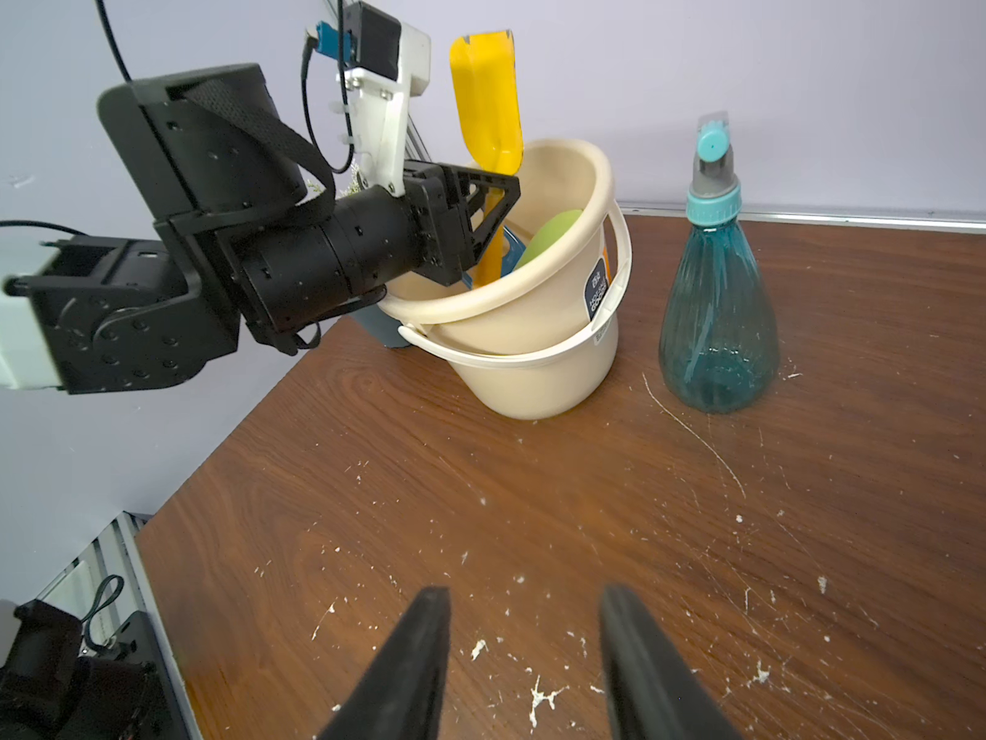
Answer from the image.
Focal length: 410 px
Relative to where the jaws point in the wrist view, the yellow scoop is 0.142 meters up.
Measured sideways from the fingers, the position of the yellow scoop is 0.021 meters left.
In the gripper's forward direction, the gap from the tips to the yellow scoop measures 0.277 meters.
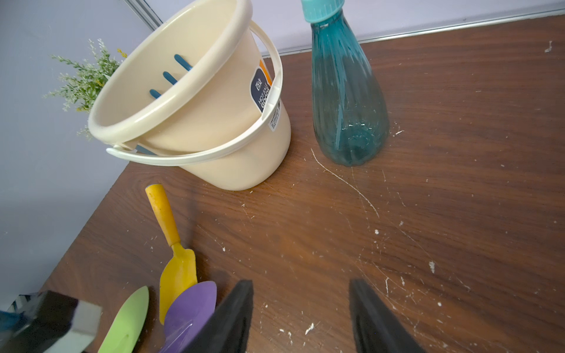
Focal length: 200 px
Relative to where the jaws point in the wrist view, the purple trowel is 0.177 meters down.
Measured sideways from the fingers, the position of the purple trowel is 0.135 meters left.
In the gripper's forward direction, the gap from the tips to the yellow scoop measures 0.147 meters.
